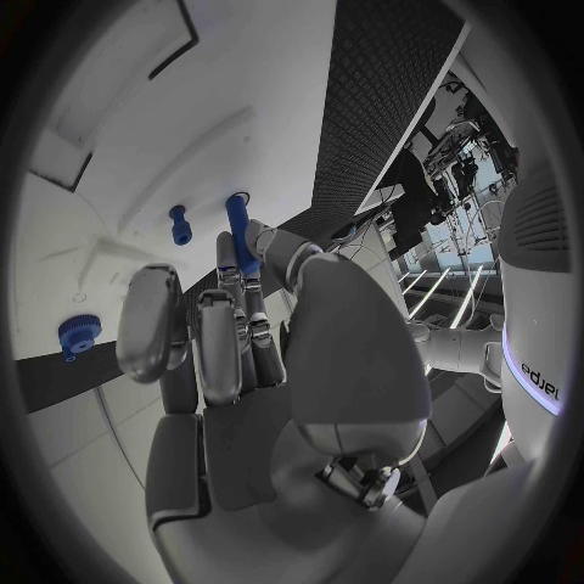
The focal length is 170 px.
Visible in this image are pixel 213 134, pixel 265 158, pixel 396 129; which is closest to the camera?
pixel 213 134

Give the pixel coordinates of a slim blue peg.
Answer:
(242, 232)

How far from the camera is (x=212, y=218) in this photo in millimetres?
128

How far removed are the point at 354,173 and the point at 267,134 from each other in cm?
17.7

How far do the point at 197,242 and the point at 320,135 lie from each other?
142 mm

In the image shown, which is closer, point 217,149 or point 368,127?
point 217,149

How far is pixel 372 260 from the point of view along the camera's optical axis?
47.07 inches

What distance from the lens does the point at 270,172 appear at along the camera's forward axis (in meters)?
0.124

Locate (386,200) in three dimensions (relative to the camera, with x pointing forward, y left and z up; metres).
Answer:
(0.493, -0.360, 0.264)

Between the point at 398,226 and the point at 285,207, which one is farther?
the point at 398,226

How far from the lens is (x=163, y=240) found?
10.8 centimetres

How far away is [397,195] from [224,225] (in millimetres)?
697

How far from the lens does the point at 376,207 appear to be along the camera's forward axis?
52.9 cm

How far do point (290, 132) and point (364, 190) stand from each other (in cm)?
26.3

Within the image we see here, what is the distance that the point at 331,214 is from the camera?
0.333 m

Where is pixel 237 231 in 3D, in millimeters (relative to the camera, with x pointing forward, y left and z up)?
(121, 39, 37)

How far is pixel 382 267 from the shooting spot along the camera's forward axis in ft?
3.895

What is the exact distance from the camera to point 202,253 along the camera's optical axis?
0.560ft
